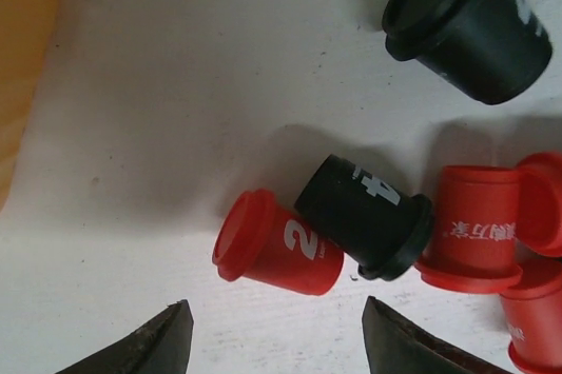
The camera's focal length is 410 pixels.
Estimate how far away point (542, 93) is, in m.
0.141
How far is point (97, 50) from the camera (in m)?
0.144
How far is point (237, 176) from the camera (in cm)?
16.2
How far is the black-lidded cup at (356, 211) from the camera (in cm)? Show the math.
True size ≈ 4.4 cm
Edge pixels: (310, 180), (419, 253)
Size in the image = sqrt((419 - 310)^2 + (253 - 180)^2) = 131 px
Depth = focal length * true size / size in the image = 410 * 4.4 / 131 = 13.8 cm
